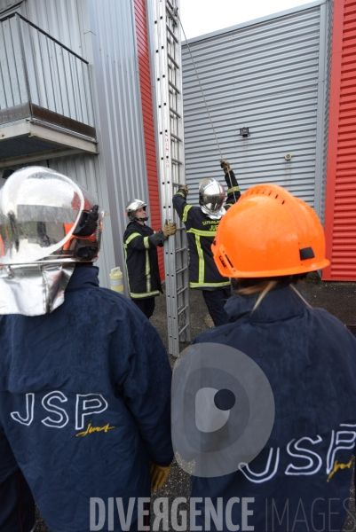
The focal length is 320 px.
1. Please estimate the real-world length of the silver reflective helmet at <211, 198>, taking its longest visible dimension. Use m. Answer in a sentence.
Lengthwise, the silver reflective helmet at <211, 198> comes in at around 0.289 meters.
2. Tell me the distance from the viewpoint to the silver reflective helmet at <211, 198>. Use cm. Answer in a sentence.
From the viewpoint of this photo, the silver reflective helmet at <211, 198> is 222.2 centimeters away.
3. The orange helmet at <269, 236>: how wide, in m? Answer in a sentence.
The real-world width of the orange helmet at <269, 236> is close to 0.266 meters.
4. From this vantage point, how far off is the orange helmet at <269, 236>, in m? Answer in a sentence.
The orange helmet at <269, 236> is at a depth of 0.921 meters.
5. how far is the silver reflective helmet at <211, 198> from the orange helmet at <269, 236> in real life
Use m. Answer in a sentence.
A straight line from the orange helmet at <269, 236> to the silver reflective helmet at <211, 198> would be 1.356 meters long.
